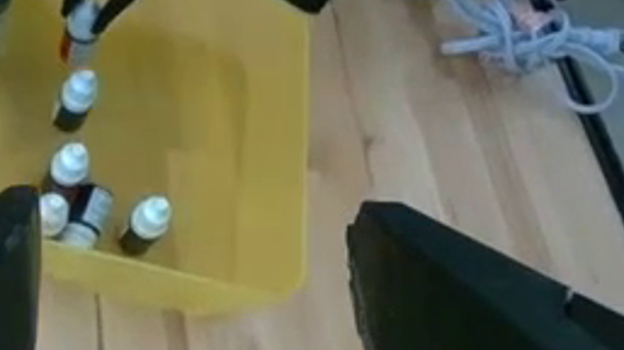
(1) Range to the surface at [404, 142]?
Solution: Approx. 52.2 centimetres
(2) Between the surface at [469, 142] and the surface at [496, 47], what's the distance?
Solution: Approx. 6.8 centimetres
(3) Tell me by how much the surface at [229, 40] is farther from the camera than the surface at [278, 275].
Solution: Approx. 10.5 centimetres
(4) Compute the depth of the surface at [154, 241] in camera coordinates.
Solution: Approx. 38.7 centimetres
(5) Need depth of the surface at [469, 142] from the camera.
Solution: Approx. 54.8 centimetres
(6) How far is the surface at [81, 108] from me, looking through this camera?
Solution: Approx. 38.9 centimetres
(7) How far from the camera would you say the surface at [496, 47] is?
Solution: Approx. 56.0 centimetres
